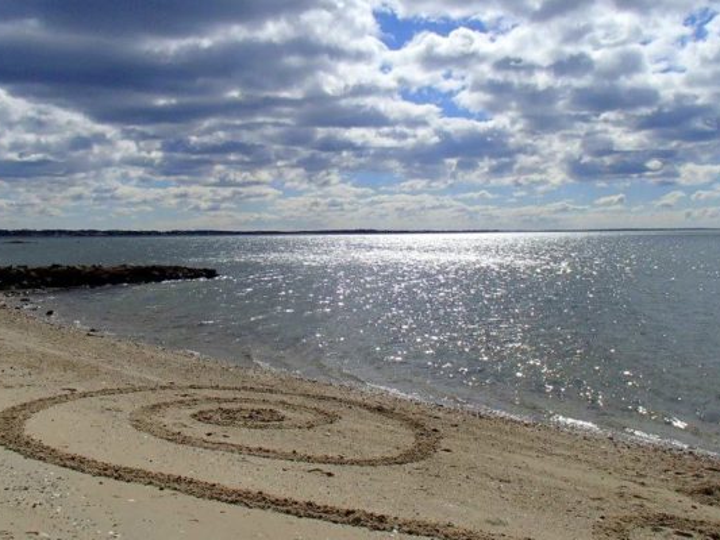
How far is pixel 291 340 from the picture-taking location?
90.9 feet

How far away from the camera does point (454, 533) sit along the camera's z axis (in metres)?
7.37

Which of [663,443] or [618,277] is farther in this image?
[618,277]

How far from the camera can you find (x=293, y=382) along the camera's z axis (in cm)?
1799

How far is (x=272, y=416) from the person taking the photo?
1313 cm

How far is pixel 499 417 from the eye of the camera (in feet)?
50.4

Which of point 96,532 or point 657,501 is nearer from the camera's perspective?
point 96,532

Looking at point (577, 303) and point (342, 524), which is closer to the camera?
point (342, 524)

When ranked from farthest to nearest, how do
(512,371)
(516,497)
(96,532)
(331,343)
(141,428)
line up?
(331,343)
(512,371)
(141,428)
(516,497)
(96,532)

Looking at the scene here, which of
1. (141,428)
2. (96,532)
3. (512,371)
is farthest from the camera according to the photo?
(512,371)

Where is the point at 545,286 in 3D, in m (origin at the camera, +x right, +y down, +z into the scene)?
(15.23, 1.40, 55.89)

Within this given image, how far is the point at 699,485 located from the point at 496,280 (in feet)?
182

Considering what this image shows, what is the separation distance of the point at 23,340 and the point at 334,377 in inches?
397

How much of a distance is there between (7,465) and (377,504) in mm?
4428

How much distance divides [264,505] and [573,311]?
108 ft

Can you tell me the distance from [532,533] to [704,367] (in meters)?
17.0

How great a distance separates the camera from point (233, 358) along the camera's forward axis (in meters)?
23.2

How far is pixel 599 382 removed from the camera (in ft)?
65.2

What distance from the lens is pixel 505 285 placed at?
58.0 m

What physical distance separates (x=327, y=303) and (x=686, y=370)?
24756 millimetres

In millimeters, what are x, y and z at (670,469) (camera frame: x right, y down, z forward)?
(5350, 3433, 11684)

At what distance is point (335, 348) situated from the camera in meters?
25.7

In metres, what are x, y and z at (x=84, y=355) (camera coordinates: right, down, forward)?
(-7.92, 2.47, 19.59)
